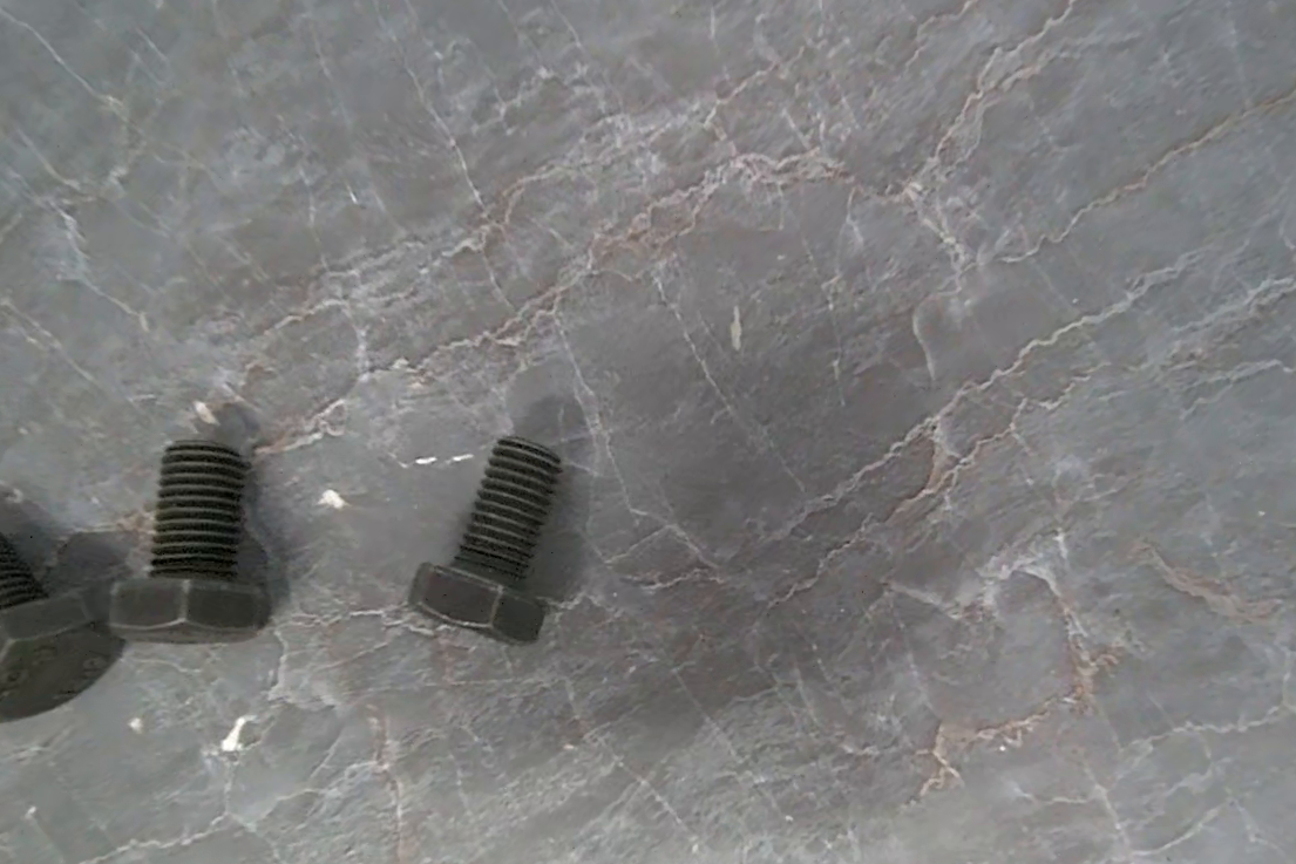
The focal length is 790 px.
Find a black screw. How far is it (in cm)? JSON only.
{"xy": [469, 593], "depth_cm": 13.4}
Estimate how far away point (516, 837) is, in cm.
15.5
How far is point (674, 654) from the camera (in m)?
0.155
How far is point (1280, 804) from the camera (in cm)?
15.5
